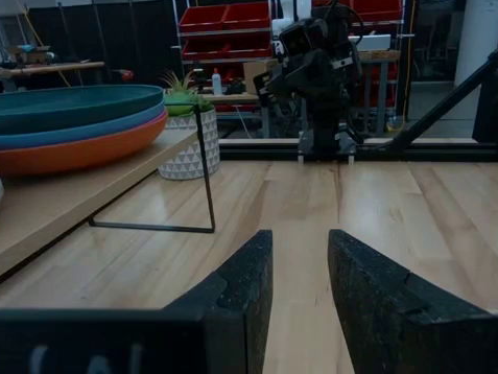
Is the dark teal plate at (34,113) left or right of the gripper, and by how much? 187 mm left.
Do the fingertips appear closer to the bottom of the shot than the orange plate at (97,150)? Yes.
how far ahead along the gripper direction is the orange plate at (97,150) 172 mm.
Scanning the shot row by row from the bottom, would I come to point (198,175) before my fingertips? No.
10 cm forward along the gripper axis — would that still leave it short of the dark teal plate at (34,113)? Yes.
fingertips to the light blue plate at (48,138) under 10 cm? No.
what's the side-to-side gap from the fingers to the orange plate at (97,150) 156 mm left.
